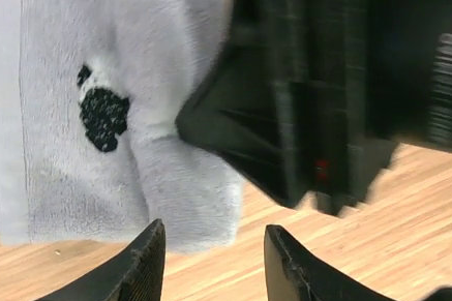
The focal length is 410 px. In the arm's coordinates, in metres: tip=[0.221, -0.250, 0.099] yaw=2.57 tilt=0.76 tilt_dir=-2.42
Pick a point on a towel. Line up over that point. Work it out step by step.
Towel: pixel (92, 53)
Spot straight below the gripper: (190, 203)
Offset right in the image ≈ -0.045 m
Offset up in the image ≈ 0.074 m
Image right, in the arm's axes = (cos(yaw), sin(yaw)) = (cos(2.57), sin(2.57)) = (-0.841, 0.541)
Image up, in the arm's axes = (-sin(yaw), cos(yaw)) = (-0.541, -0.841)
Move = offset right × image right + offset up × image up = -0.045 × (-0.841, 0.541) + 0.074 × (-0.541, -0.841) = (-0.002, -0.087) m
Goal = tip + move = (0.221, -0.250) + (-0.002, -0.087) = (0.219, -0.337) m
Distance to move = √((-0.002)² + (-0.087)²) = 0.087 m
Lined up before the move (within 0.02 m)? 0.087 ≥ 0.02, so no
